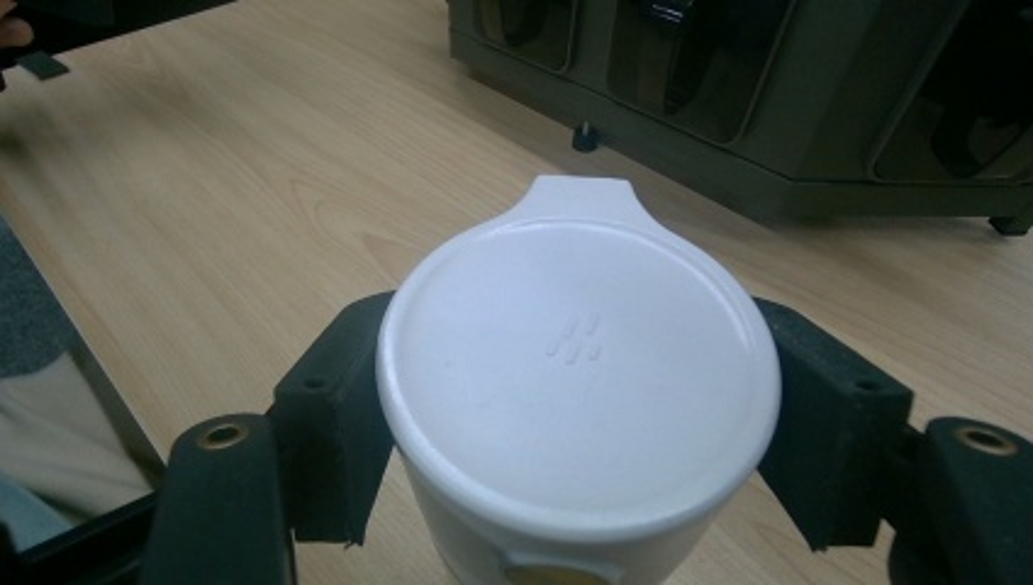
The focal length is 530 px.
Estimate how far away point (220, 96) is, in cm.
40.8
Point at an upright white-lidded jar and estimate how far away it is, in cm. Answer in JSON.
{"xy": [578, 366], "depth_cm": 7.9}
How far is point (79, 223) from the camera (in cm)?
30.7
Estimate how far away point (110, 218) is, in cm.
31.0
